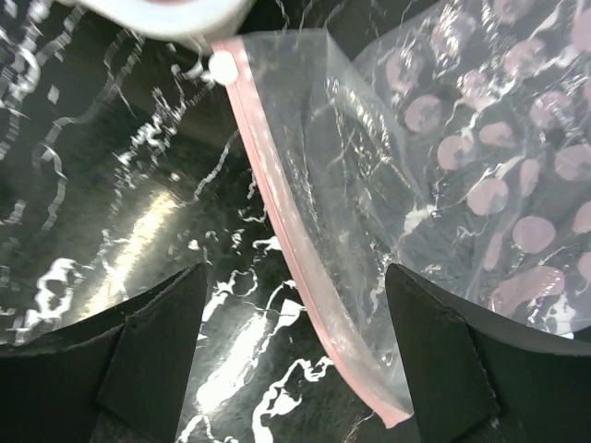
Is the distance from the camera to the point at (428, 374) smaller than the distance from the camera to the point at (174, 123)?
[A] Yes
[B] No
[A] Yes
How much more depth does the point at (9, 314) have than the point at (251, 150)?
[A] 0.02 m
[B] 0.03 m
[C] 0.04 m
[C] 0.04 m
How far from the camera would you say the point at (351, 243) is?
[A] 0.15 m
[B] 0.25 m
[B] 0.25 m
Roughly how far is the point at (174, 123) from the point at (428, 374) in the actual scene?
[A] 0.44 m
[B] 0.85 m
[C] 0.11 m
[D] 0.22 m
[D] 0.22 m
What distance is the point at (353, 93) from the camera at?
[A] 0.18 m
[B] 0.25 m
[B] 0.25 m
How far does the point at (494, 94) lie from the point of view of this shot?
[A] 0.41 m
[B] 0.26 m
[C] 0.16 m
[B] 0.26 m
